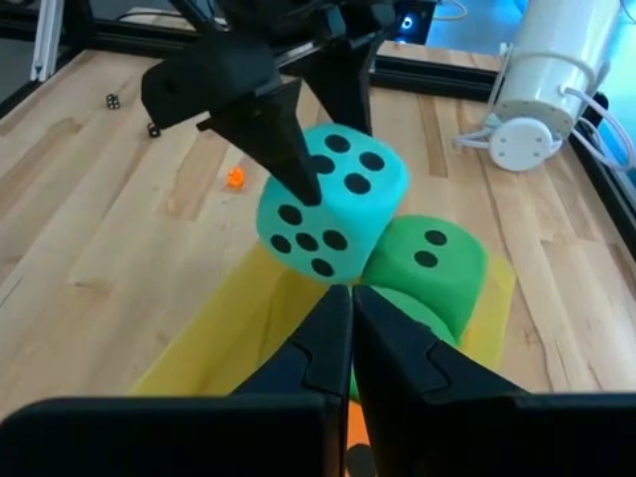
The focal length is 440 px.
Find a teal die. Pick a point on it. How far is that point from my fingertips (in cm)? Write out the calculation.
Where the fingertips would meet: pixel (359, 313), depth ≈ 10.9 cm
Teal die: pixel (322, 237), depth ≈ 27.4 cm
Ahead = object depth - fingertip depth = 27.4 - 10.9 = 16.5 cm
Right of the fingertips ≈ -0.7 cm
Down from the fingertips ≈ -1.9 cm
Straight-line distance = √(ahead² + right² + down²) = √(16.5² + (-0.7)² + (-1.9)²) = 16.6 cm
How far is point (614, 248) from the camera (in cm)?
45.4
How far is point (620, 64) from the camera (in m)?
3.225
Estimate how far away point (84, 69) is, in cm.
61.5
